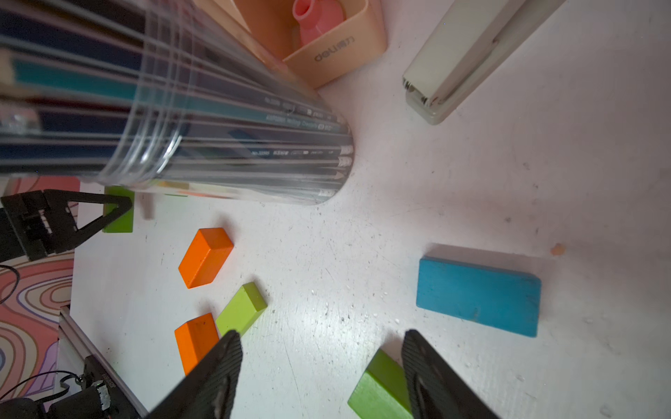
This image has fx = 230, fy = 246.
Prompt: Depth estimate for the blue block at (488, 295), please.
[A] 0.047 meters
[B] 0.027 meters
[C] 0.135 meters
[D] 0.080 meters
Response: [C] 0.135 meters

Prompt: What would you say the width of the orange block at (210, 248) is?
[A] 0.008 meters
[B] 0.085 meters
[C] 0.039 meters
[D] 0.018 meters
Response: [C] 0.039 meters

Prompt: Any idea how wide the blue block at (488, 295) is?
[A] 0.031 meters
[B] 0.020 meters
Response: [A] 0.031 meters

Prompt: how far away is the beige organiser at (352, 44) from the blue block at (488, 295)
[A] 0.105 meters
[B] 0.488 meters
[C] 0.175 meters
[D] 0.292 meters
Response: [C] 0.175 meters

